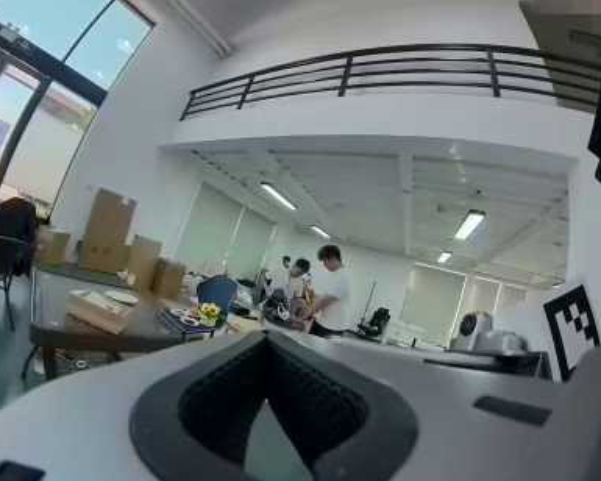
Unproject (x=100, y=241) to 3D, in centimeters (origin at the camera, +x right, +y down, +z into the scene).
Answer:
(-305.6, 7.7, 286.9)

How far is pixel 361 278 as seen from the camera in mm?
6685

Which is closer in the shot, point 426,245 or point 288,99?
point 288,99

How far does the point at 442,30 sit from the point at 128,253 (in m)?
5.73

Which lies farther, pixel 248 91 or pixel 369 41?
pixel 248 91

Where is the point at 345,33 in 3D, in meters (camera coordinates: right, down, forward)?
(0.761, -2.931, 2.677)

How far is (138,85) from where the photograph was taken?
2950 millimetres

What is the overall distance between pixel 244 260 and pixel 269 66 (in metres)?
4.91

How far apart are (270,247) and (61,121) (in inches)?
238.72

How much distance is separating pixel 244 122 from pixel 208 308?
7.238ft

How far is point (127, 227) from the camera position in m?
3.21

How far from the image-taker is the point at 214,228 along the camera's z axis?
539.3 centimetres

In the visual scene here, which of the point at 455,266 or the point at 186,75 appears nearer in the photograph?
the point at 186,75

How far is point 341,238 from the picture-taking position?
681.7 centimetres

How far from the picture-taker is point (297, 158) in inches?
130.45

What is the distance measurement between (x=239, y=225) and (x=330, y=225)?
2.42m

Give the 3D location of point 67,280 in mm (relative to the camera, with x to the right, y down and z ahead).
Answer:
(-1190, 243, 875)

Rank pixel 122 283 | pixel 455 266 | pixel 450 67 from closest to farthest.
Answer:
pixel 450 67, pixel 122 283, pixel 455 266

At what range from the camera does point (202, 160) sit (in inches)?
175.67

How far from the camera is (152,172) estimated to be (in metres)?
3.63

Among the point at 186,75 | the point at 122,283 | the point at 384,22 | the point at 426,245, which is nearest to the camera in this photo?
the point at 384,22

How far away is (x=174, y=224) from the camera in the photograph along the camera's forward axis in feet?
14.09

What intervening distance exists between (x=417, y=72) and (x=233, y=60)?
11.796ft
